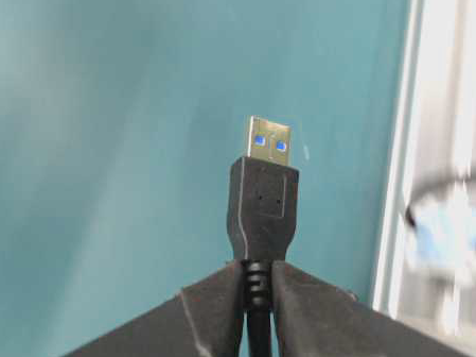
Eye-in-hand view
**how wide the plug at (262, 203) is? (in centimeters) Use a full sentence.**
Width-wise, the plug at (262, 203) comes in at 1.6 cm.

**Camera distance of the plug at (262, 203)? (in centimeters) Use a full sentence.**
Measured from the camera, the plug at (262, 203) is 16.5 cm away.

